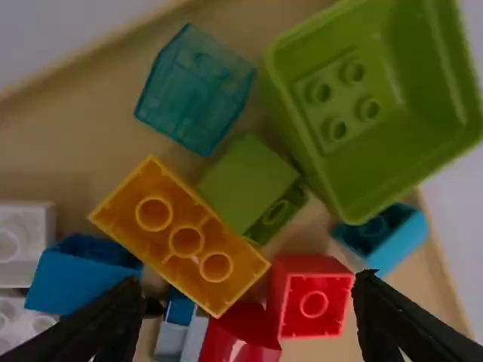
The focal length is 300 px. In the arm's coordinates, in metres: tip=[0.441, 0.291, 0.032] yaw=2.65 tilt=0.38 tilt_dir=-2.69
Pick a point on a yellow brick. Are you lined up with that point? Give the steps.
Yellow brick: at (181, 235)
Where the gripper would land: (233, 256)
Offset right in the picture ≈ -0.021 m
Offset up in the picture ≈ 0.010 m
Picture right, in the arm's axes = (cos(yaw), sin(yaw)) = (cos(2.65), sin(2.65)) = (-0.882, 0.472)
Picture up, in the arm's axes = (-sin(yaw), cos(yaw)) = (-0.472, -0.882)
Move = offset right × picture right + offset up × picture up = -0.021 × (-0.882, 0.472) + 0.010 × (-0.472, -0.882) = (0.014, -0.019) m
Goal = tip + move = (0.441, 0.291) + (0.014, -0.019) = (0.455, 0.272) m
Length of the move = √(0.014² + (-0.019)²) = 0.024 m
Lined up (within 0.02 m)? 0.024 ≥ 0.02, so no
